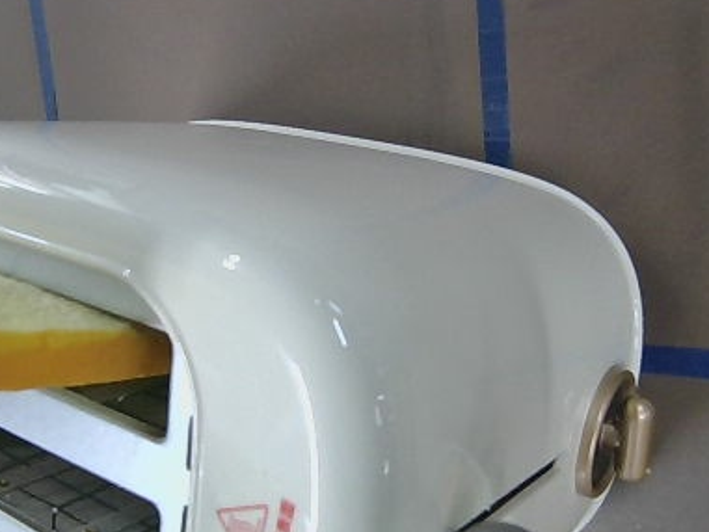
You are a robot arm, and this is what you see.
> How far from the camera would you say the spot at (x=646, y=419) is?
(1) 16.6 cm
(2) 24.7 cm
2
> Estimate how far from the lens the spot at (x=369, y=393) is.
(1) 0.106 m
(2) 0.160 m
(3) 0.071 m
2
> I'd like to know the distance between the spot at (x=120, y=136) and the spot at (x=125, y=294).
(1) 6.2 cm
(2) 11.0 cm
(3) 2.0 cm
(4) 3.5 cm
1
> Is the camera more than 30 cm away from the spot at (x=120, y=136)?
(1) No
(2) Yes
1
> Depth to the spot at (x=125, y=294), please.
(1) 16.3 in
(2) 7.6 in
2
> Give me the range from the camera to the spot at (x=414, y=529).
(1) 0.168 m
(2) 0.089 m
1
